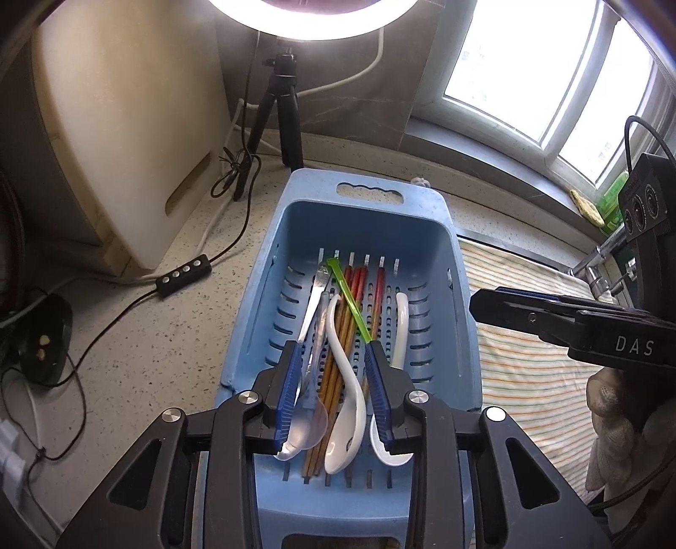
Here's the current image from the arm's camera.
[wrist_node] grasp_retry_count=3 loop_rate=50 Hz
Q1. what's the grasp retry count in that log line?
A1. 3 retries

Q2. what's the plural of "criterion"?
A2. criteria

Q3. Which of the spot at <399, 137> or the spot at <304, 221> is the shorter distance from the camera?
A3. The spot at <304, 221>

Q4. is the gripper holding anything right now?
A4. No, its jaws look open over the utensils with nothing clearly gripped.

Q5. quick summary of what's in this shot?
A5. A black gripper reaches over a blue plastic basket of spoons and chopsticks on a speckled counter, with a ring light behind it, a window at upper right and a second gripper device at the right.

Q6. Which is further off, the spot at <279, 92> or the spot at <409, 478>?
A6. The spot at <279, 92>

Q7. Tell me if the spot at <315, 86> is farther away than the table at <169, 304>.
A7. Yes

